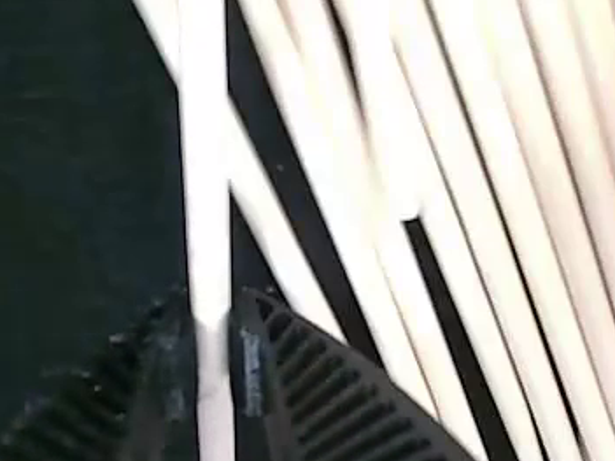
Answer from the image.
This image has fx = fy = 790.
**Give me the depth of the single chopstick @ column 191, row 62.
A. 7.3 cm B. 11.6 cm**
B

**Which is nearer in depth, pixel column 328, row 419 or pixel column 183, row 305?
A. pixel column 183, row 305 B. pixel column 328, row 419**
B

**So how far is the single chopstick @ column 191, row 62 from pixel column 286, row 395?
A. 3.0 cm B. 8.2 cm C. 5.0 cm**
C

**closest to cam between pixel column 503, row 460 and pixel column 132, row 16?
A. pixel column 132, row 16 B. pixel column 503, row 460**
A

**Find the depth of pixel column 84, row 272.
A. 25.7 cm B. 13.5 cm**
B

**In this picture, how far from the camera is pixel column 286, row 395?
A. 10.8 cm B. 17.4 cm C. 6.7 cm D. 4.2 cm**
A

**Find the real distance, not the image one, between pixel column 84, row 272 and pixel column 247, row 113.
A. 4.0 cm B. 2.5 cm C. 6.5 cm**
A

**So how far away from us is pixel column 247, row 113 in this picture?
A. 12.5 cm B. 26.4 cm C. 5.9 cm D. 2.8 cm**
A

